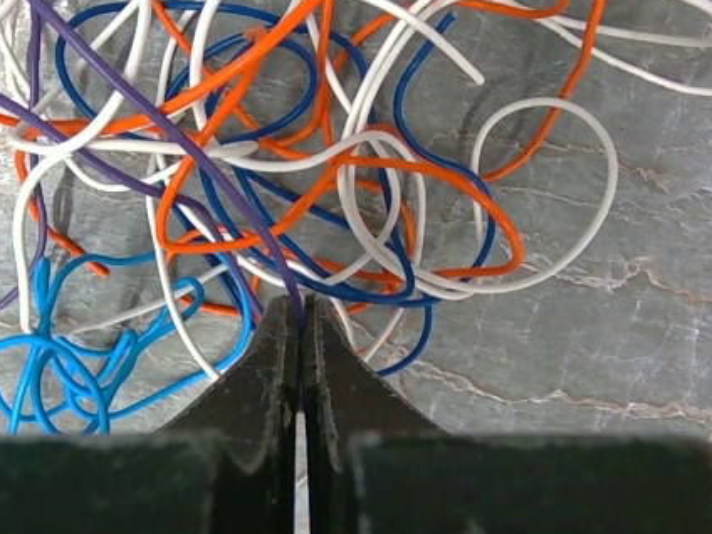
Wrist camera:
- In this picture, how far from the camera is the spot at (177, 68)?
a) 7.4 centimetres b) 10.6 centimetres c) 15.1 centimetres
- c)
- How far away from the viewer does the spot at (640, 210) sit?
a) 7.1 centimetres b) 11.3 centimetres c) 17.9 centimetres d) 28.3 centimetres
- c)
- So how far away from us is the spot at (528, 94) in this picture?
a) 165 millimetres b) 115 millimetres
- a)
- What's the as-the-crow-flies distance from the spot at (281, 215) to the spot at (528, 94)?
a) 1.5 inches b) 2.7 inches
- b)
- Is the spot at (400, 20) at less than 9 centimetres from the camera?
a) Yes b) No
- b)
